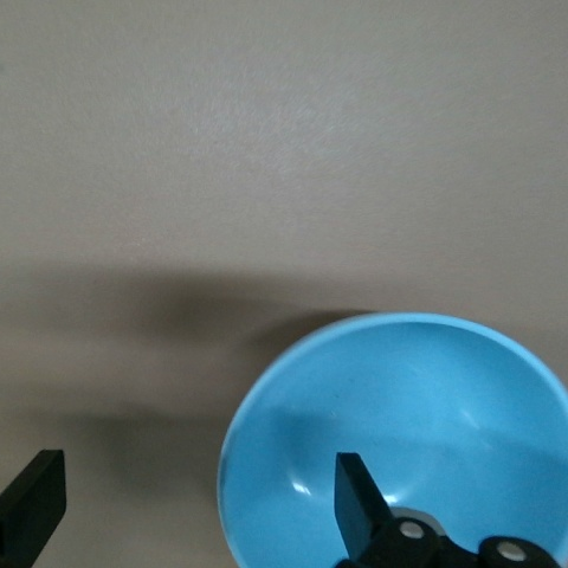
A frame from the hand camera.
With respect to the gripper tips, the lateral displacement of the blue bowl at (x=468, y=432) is 5 in to the right.
